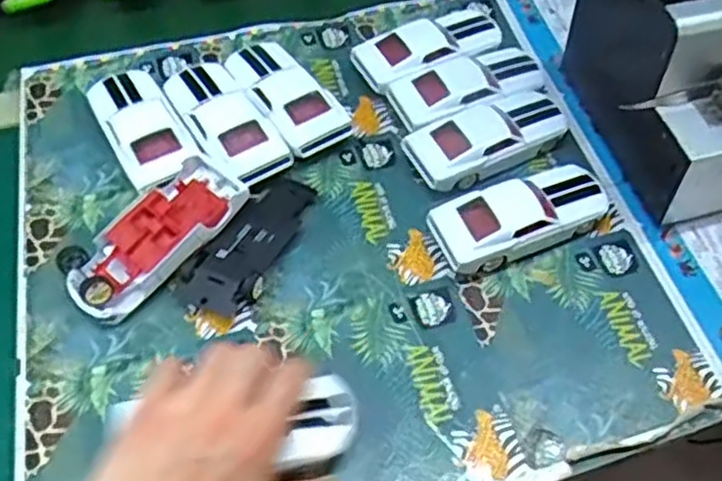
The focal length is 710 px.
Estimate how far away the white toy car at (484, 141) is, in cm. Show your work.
Opposite edges: (416, 170), (558, 106)
True size ≈ 12.3 cm
Size in pixels = √((558 - 416)² + (170 - 106)²) = 156 px
Depth = focal length · true size / size in pixels = 710 · 12.3 / 156 = 56.0 cm
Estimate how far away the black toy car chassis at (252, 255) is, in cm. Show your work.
Opposite edges: (193, 308), (314, 190)
True size ≈ 11.9 cm
Size in pixels = √((314 - 193)² + (308 - 190)²) = 169 px
Depth = focal length · true size / size in pixels = 710 · 11.9 / 169 = 50.0 cm
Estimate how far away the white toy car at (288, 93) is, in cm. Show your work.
Opposite edges: (249, 45), (329, 147)
True size ≈ 10.5 cm
Size in pixels = √((329 - 249)² + (147 - 45)²) = 130 px
Depth = focal length · true size / size in pixels = 710 · 10.5 / 130 = 57.3 cm
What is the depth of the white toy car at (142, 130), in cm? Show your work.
Opposite edges: (106, 76), (171, 177)
True size ≈ 9.2 cm
Size in pixels = √((171 - 106)² + (177 - 76)²) = 120 px
Depth = focal length · true size / size in pixels = 710 · 9.2 / 120 = 54.4 cm
